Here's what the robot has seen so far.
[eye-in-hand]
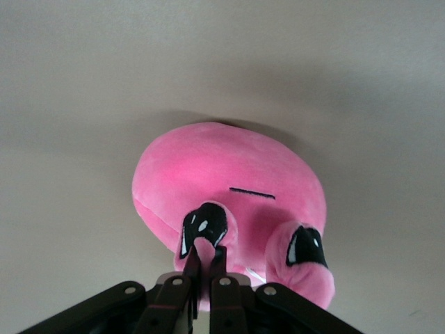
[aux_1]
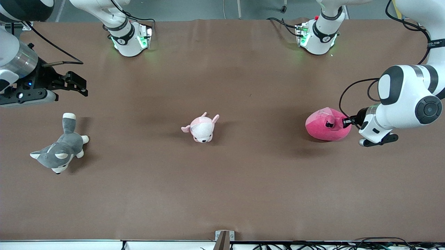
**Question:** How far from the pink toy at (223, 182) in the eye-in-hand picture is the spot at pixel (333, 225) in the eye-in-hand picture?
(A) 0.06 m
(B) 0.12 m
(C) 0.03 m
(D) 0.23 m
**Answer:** (D) 0.23 m

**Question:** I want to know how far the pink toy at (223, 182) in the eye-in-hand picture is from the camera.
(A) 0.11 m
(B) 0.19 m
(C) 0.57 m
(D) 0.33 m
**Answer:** (B) 0.19 m

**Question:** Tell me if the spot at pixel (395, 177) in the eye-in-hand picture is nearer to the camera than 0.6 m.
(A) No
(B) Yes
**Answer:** (B) Yes

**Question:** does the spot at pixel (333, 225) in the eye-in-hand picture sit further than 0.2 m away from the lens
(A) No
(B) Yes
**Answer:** (B) Yes

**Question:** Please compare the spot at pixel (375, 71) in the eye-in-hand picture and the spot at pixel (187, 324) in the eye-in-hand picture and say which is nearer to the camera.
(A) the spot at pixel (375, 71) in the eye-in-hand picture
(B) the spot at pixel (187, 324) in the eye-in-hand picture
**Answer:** (B) the spot at pixel (187, 324) in the eye-in-hand picture

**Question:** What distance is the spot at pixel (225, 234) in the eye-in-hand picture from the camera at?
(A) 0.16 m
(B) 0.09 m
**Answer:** (A) 0.16 m

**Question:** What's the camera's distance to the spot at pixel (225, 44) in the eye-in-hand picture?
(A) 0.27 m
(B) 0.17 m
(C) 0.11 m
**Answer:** (A) 0.27 m

